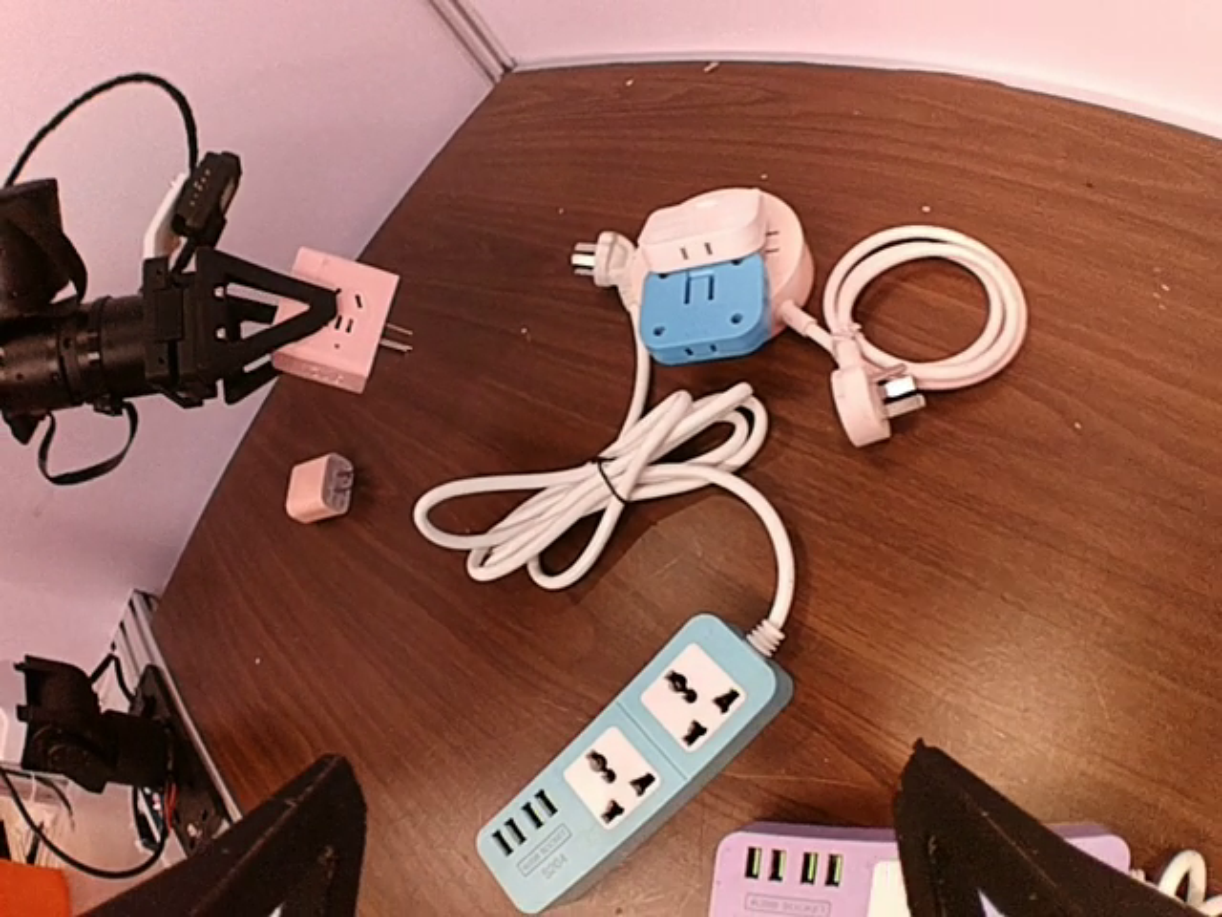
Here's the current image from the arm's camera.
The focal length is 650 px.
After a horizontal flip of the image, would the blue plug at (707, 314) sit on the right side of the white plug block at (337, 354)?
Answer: No.
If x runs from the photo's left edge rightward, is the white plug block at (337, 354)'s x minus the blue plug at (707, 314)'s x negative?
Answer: Yes.
